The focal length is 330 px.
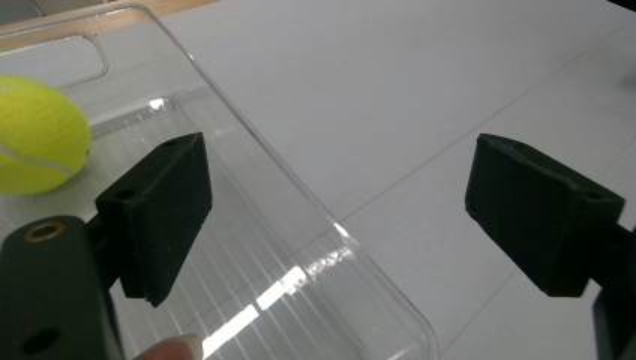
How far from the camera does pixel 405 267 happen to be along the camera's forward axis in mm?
198

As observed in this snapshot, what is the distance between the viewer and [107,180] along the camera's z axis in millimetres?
212

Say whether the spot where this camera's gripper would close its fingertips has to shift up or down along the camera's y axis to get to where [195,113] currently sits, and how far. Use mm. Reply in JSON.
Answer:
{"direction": "up", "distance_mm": 49}

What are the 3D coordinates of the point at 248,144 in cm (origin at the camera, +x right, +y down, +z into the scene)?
(-5.2, -2.7, 24.4)

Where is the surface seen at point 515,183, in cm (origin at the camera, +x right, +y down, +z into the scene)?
(5.0, 0.1, 8.3)

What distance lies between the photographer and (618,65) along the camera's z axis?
0.366 m

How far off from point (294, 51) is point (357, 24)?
93 millimetres

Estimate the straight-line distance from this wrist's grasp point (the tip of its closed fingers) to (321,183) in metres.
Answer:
0.122

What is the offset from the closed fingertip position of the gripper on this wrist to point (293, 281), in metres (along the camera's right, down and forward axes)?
(-0.019, 0.062, 0.078)

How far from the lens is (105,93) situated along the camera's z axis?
0.864 feet

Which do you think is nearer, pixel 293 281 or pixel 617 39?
pixel 293 281

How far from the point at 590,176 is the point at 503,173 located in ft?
0.796

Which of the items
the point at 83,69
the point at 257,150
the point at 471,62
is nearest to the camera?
the point at 257,150

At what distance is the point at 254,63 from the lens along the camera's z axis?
1.000 feet

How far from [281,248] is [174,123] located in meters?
0.133

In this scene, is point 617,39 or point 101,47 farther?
point 617,39

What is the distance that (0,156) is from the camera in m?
0.159

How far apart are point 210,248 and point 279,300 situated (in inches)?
2.03

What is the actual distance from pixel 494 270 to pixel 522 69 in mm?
248

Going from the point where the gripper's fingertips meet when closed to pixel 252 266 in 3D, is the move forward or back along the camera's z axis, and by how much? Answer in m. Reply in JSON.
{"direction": "forward", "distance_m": 0.080}

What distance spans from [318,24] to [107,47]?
211 millimetres

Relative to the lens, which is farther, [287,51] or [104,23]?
[104,23]

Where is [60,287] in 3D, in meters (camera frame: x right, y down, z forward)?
(-0.041, 0.017, 0.052)

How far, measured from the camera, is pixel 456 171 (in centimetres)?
24.9

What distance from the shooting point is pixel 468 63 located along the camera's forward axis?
33.9 cm

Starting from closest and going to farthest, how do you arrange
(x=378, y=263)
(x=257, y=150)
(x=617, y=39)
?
(x=378, y=263) → (x=257, y=150) → (x=617, y=39)

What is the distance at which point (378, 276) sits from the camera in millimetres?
192
